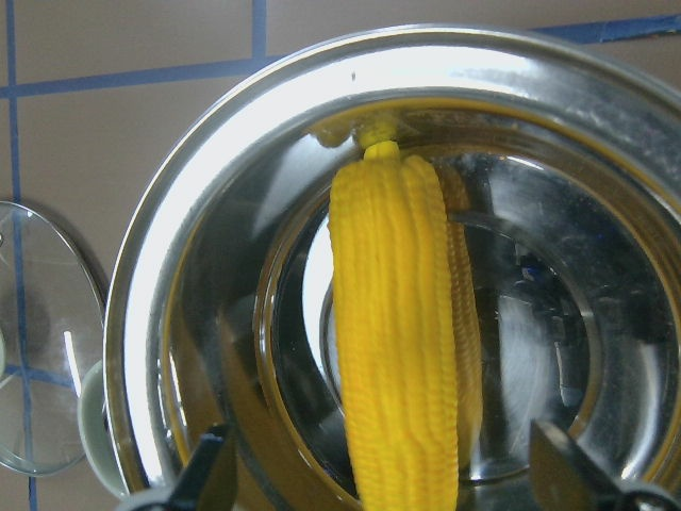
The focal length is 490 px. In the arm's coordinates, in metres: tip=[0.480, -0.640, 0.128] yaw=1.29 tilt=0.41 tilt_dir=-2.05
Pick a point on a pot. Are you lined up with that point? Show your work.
Pot: pixel (559, 137)
Where the gripper would land: (404, 408)
Offset right in the image ≈ 0.055 m
Offset up in the image ≈ 0.092 m
Image right, in the arm's axes = (cos(yaw), sin(yaw)) = (cos(1.29), sin(1.29)) = (0.277, 0.961)
Image up, in the arm's axes = (-sin(yaw), cos(yaw)) = (-0.961, 0.277)
Move = offset right × image right + offset up × image up = 0.055 × (0.277, 0.961) + 0.092 × (-0.961, 0.277) = (-0.073, 0.078) m
Target = tip + move = (0.480, -0.640) + (-0.073, 0.078) = (0.407, -0.562) m
Distance to move = √((-0.073)² + 0.078²) = 0.107 m
Lined up (within 0.02 m)? 0.107 ≥ 0.02, so no
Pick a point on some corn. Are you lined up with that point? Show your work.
Corn: pixel (396, 244)
Where the gripper would land: (404, 408)
Offset right in the image ≈ 0.000 m
Offset up in the image ≈ 0.061 m
Image right, in the arm's axes = (cos(yaw), sin(yaw)) = (cos(1.29), sin(1.29)) = (0.277, 0.961)
Image up, in the arm's axes = (-sin(yaw), cos(yaw)) = (-0.961, 0.277)
Move = offset right × image right + offset up × image up = 0.000 × (0.277, 0.961) + 0.061 × (-0.961, 0.277) = (-0.059, 0.017) m
Target = tip + move = (0.480, -0.640) + (-0.059, 0.017) = (0.421, -0.623) m
Distance to move = √((-0.059)² + 0.017²) = 0.061 m
Lined up (within 0.02 m)? 0.061 ≥ 0.02, so no
